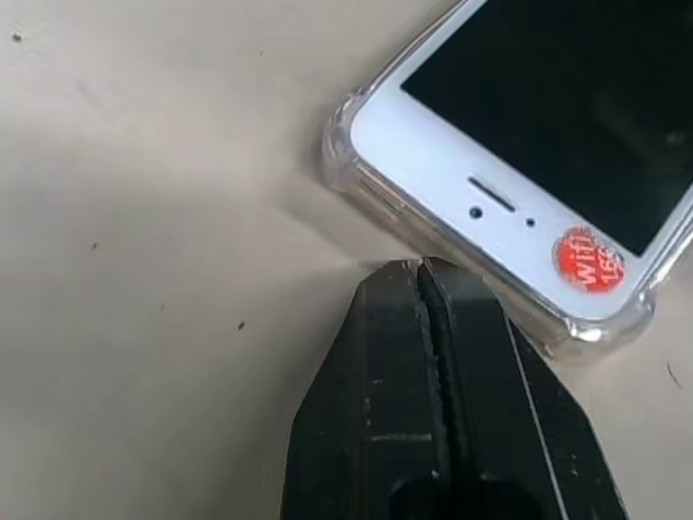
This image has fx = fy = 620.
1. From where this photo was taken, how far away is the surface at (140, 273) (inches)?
3.8 in
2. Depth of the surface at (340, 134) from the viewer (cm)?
10.7 cm
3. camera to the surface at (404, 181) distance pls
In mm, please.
103 mm
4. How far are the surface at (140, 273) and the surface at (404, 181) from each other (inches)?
1.8 in
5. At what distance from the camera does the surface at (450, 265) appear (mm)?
97 mm
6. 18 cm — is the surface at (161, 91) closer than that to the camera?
Yes
